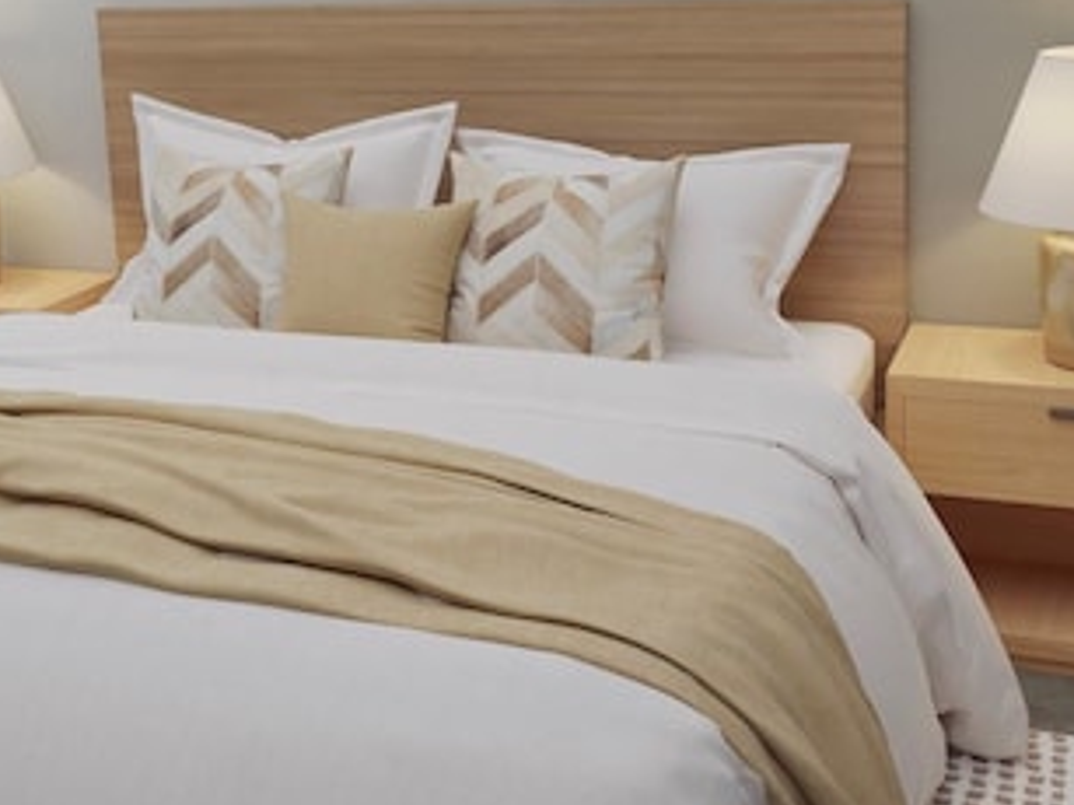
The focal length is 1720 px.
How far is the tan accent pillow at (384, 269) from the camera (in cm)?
332.6
